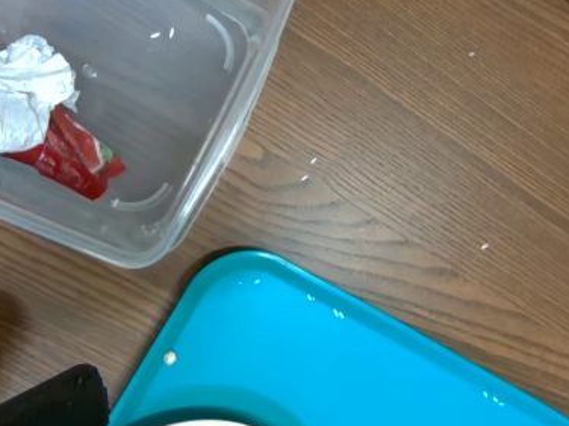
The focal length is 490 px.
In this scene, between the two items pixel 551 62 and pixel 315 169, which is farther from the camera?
pixel 551 62

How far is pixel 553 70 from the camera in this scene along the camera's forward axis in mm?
402

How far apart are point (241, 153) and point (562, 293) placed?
303 mm

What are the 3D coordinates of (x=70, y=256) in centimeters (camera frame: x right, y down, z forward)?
(-14.2, 2.9, 34.8)

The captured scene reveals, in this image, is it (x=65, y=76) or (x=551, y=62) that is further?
(x=551, y=62)

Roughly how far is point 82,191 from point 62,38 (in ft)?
0.353

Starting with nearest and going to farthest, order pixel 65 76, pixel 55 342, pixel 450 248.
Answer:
pixel 65 76, pixel 55 342, pixel 450 248

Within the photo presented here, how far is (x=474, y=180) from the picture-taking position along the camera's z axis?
1.289 ft

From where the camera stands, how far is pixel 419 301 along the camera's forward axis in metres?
0.388

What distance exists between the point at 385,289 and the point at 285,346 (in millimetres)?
89

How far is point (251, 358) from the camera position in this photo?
365 mm

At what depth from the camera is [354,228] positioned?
1.241 ft

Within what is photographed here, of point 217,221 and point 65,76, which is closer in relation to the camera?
point 65,76

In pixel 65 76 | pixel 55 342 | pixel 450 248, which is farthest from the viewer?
pixel 450 248

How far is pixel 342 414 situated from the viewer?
1.238 feet

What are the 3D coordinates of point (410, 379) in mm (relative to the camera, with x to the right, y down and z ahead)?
(102, 135, 385)

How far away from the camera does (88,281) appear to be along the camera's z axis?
0.350 meters

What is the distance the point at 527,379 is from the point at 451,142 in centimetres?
21.9

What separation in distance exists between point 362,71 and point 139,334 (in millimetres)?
253

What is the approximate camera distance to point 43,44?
303 millimetres

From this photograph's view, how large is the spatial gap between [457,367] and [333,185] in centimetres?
18.2

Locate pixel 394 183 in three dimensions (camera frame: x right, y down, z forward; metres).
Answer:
(0.087, -0.023, 0.383)

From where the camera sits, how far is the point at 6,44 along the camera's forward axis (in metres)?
0.337
